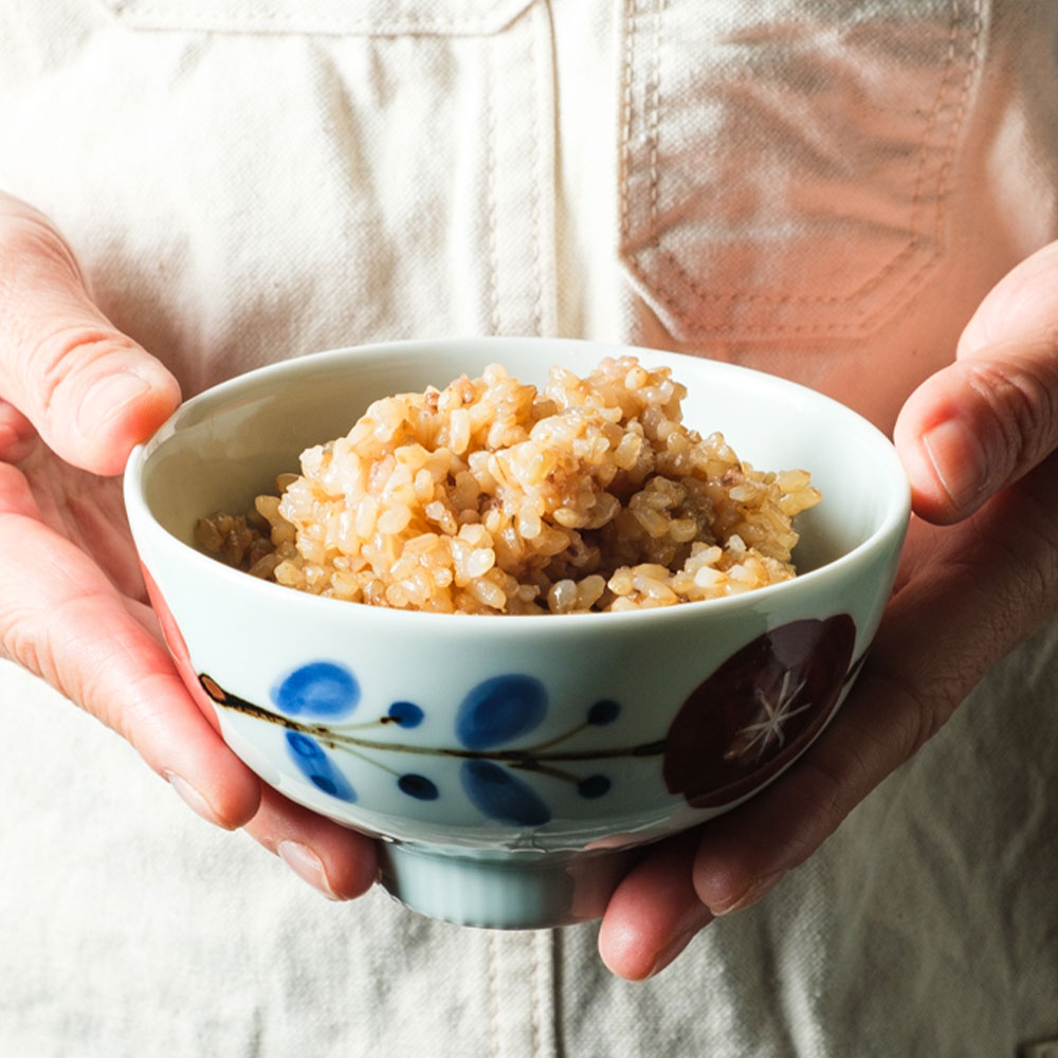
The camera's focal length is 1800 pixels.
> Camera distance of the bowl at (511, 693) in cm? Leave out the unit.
24.5
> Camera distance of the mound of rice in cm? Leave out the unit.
26.9
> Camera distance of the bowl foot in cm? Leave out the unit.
29.4
